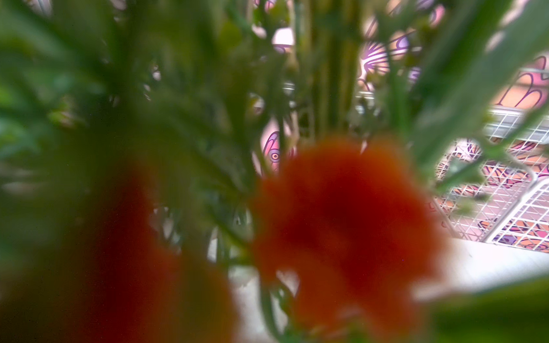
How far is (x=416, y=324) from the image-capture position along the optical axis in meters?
0.079

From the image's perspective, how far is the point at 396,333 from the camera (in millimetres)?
84

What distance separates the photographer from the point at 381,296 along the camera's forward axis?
0.095m

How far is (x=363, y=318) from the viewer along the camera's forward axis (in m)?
0.095

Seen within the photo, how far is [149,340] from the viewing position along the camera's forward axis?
6.8 cm

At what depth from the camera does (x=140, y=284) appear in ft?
0.247

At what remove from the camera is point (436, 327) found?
8.0cm

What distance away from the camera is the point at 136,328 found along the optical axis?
0.068 m
